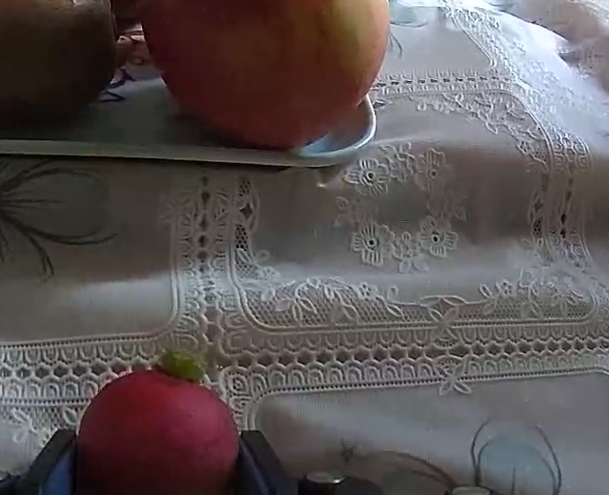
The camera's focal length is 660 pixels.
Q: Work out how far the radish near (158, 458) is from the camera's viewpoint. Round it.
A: From the viewpoint of this photo, the radish near (158, 458) is 5 inches away.
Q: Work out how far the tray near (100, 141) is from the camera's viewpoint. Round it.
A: From the viewpoint of this photo, the tray near (100, 141) is 8 inches away.
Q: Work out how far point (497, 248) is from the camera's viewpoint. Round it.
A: From the viewpoint of this photo, point (497, 248) is 9 inches away.
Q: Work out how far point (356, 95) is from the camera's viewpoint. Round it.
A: From the viewpoint of this photo, point (356, 95) is 8 inches away.
